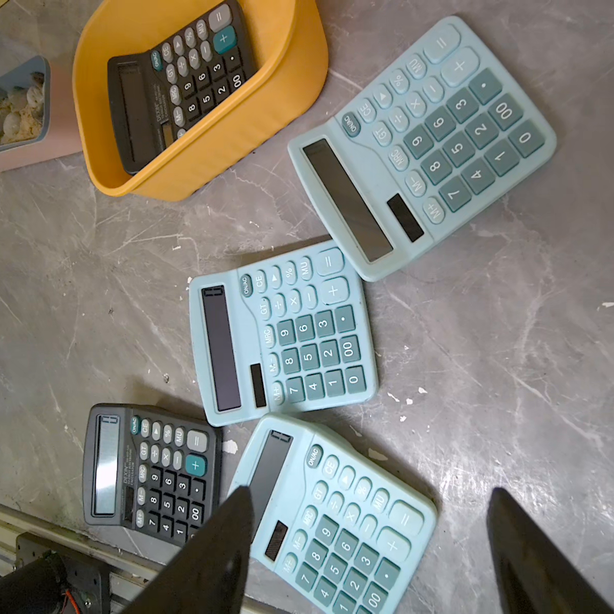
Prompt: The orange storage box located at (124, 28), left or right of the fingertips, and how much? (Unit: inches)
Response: 8.9 in left

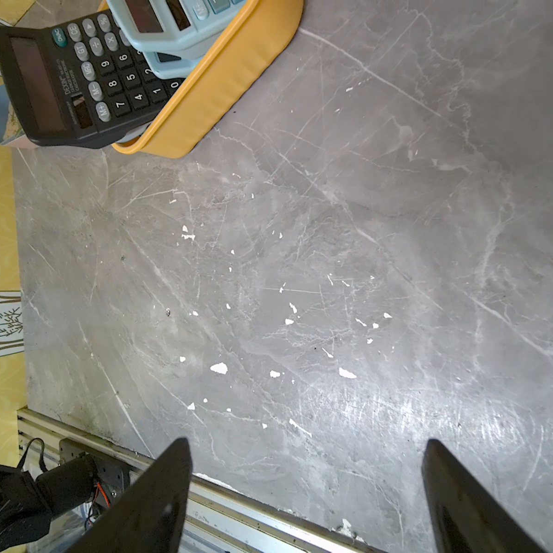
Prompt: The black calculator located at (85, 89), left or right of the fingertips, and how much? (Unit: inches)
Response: 8.0 in left

